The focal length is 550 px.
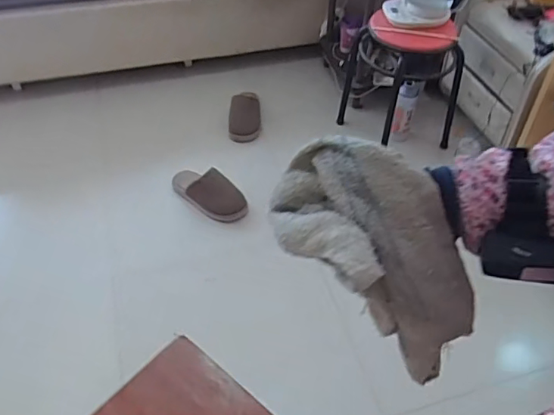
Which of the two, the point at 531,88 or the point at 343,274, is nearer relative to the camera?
the point at 343,274

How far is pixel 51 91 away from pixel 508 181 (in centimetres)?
209.1

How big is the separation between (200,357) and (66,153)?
152.0cm

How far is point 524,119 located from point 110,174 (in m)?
1.632

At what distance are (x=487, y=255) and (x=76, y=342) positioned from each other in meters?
1.497

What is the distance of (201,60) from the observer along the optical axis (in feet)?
7.525

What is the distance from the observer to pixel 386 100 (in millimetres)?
2176

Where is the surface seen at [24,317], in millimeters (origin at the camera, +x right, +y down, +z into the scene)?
(-740, 318, 1667)

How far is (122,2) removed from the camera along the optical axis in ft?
6.591

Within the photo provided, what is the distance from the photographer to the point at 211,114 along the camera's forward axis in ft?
7.530

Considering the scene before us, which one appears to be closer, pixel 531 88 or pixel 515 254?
pixel 515 254

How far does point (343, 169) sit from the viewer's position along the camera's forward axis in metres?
0.488

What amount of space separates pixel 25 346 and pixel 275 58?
57.51 inches

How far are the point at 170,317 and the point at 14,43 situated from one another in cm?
117.5

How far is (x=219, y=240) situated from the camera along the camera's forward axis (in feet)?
5.912

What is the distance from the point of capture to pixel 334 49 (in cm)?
227.6

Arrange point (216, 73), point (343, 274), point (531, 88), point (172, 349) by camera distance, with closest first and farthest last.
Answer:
point (343, 274)
point (172, 349)
point (531, 88)
point (216, 73)

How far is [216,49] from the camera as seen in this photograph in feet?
7.438

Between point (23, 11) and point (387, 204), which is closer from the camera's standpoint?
point (387, 204)

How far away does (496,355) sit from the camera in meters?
1.498

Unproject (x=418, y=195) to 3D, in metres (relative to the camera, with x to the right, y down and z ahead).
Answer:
(0.119, -0.011, 0.457)

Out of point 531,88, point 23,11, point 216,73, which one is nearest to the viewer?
point 531,88

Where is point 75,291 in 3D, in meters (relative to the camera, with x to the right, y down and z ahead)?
(-0.620, 0.253, 1.738)
